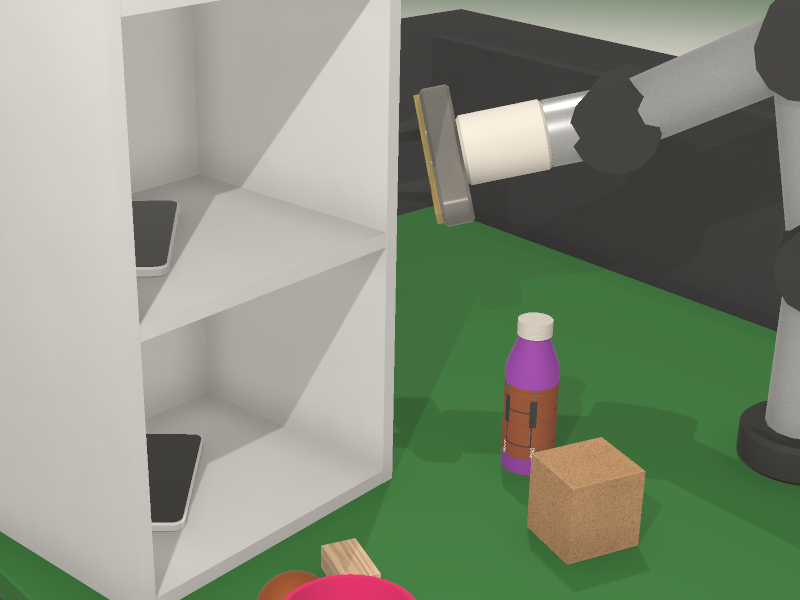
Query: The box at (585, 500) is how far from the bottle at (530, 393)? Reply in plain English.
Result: The straight-line distance between the bottle at (530, 393) and the box at (585, 500) is 0.138 meters.
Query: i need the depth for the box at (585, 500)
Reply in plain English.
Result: The distance from the camera to the box at (585, 500) is 1.029 meters.
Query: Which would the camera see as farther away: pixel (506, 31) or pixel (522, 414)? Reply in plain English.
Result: As for pixel (506, 31) and pixel (522, 414), the farther away is pixel (506, 31).
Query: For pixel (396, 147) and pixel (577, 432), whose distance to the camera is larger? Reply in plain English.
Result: Seen from the camera, of pixel (396, 147) and pixel (577, 432) the further one is pixel (577, 432).
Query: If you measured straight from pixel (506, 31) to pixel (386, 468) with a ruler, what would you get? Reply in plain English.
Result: The distance from pixel (506, 31) to pixel (386, 468) is 5.778 meters.
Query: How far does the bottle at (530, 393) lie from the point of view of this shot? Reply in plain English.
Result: Seen from the camera, the bottle at (530, 393) lies at a depth of 1.142 meters.
